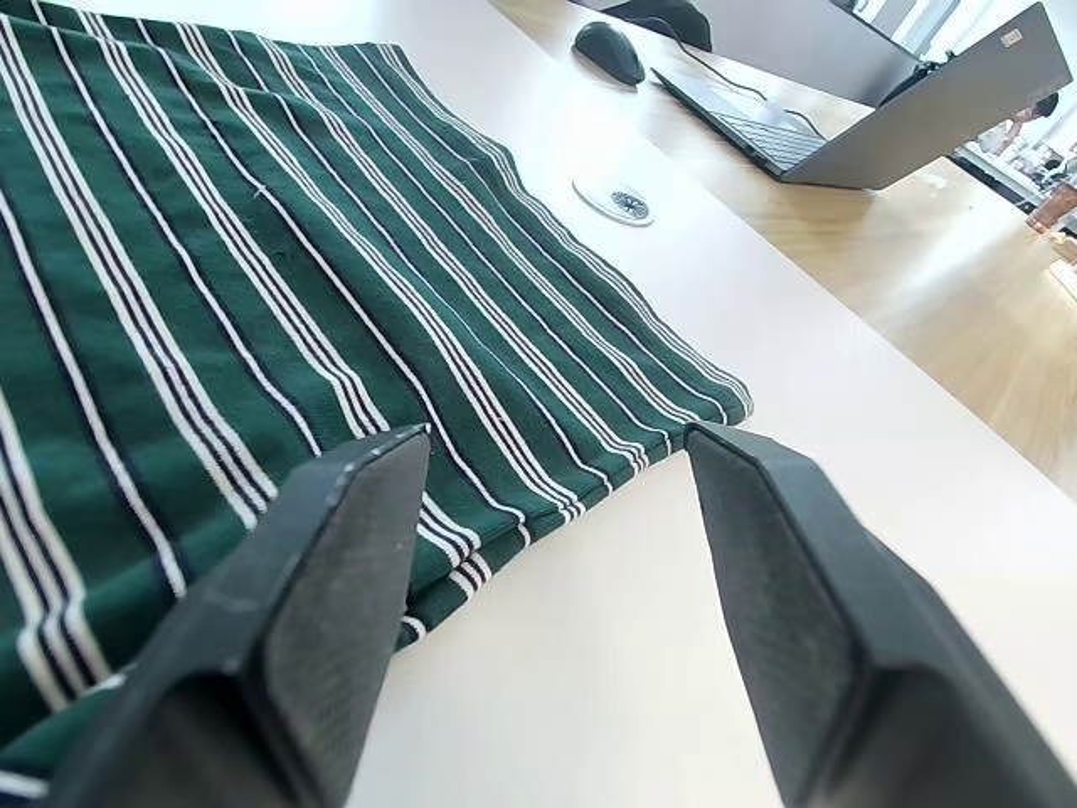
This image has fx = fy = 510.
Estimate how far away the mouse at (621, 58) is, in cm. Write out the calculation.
Real size: about 8.0 cm
Edges: (583, 29), (643, 75)
Size in the image = sqrt((643 - 583)^2 + (75 - 29)^2) = 76 px
Depth = focal length * real size / size in the image = 510 * 8.0 / 76 = 53.7 cm
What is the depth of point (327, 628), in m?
0.064
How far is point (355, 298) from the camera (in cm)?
17.8
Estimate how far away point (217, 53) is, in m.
0.255
